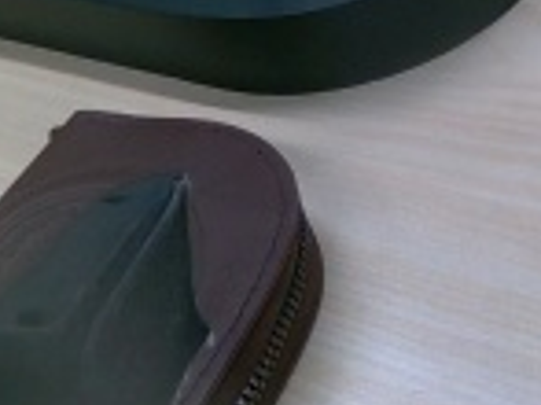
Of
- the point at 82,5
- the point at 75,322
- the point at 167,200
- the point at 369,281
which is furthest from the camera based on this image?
the point at 82,5

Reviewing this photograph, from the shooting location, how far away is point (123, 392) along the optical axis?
0.081 metres

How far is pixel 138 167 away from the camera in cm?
19.8

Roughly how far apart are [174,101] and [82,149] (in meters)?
0.047

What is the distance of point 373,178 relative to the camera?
8.08 inches

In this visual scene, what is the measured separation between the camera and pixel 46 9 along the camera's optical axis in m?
0.262

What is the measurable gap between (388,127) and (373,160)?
0.012 metres

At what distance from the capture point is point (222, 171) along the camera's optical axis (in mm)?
189

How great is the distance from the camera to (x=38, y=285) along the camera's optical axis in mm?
78

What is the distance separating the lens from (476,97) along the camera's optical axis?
0.210 metres

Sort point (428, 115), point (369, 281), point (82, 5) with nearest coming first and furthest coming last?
point (369, 281) < point (428, 115) < point (82, 5)

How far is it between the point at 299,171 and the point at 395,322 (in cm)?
5.5

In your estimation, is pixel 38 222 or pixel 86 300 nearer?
pixel 86 300

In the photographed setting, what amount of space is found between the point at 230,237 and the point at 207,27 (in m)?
0.074

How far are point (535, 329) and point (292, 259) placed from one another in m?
0.054

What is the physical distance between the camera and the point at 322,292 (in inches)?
7.45

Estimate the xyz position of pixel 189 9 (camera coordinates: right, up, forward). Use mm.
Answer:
(-26, 65, 274)

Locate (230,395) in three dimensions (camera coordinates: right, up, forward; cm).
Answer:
(-0.7, -3.7, 15.9)

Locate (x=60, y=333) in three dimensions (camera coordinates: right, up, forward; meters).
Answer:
(-0.017, -0.011, 0.071)

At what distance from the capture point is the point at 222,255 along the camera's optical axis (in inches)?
6.80

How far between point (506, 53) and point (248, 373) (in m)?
0.117

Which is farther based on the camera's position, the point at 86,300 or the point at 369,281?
the point at 369,281

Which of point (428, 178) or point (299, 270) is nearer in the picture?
point (299, 270)
